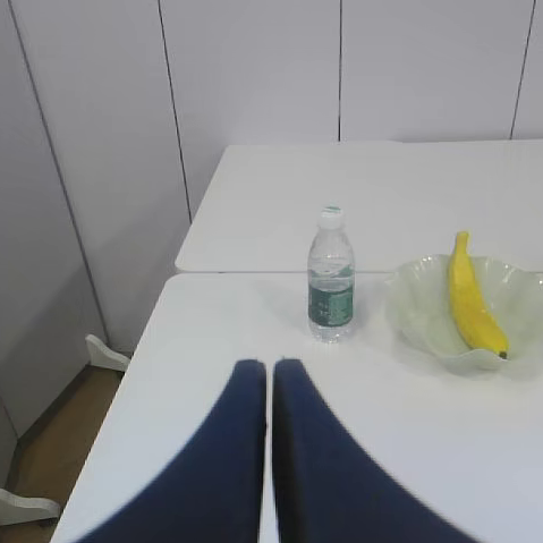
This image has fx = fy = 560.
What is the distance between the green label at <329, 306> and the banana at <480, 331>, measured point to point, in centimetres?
17.5 centimetres
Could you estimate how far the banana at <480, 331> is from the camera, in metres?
0.651 metres
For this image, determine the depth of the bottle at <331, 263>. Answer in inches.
25.8 inches
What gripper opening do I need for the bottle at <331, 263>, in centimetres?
5.4 centimetres
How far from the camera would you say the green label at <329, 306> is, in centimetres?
67.6 centimetres
